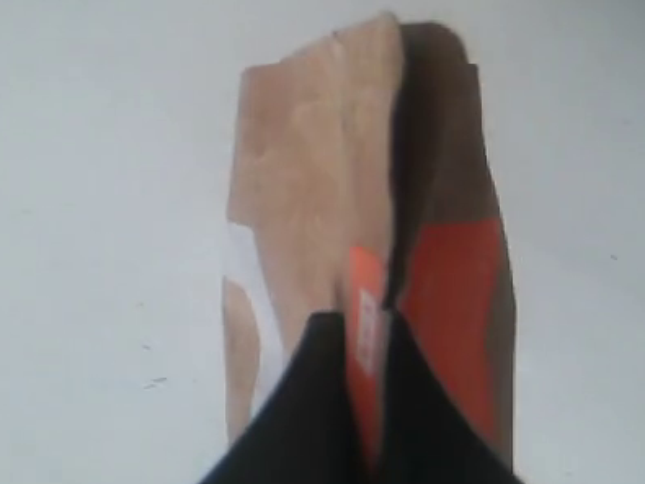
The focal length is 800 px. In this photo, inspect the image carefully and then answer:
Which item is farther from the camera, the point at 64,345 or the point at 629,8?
the point at 64,345

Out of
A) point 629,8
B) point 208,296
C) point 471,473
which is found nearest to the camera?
point 471,473

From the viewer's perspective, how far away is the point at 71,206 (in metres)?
0.380

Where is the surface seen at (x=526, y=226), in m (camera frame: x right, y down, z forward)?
(0.083, -0.006, 0.328)

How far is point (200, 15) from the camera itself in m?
0.352

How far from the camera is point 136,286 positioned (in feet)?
1.236

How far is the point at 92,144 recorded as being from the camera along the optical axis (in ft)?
1.226

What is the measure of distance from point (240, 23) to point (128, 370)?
167 mm

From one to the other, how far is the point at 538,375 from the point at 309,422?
26.2 centimetres

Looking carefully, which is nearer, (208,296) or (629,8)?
(629,8)

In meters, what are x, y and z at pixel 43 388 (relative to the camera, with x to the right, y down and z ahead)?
(-0.131, 0.068, 0.396)

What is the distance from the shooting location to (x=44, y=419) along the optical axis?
0.398 meters

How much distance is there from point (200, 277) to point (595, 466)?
0.601 ft

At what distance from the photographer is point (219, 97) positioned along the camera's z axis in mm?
355

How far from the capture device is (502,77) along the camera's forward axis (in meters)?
0.322

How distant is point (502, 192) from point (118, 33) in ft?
0.611

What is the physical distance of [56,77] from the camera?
0.374 metres

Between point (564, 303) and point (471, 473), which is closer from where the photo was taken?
point (471, 473)

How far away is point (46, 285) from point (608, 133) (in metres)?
0.262

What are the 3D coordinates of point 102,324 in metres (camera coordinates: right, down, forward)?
(-0.102, 0.037, 0.384)

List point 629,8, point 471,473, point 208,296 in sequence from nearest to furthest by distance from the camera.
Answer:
1. point 471,473
2. point 629,8
3. point 208,296

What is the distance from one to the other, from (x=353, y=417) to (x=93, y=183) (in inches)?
11.96

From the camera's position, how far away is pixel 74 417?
0.393 meters
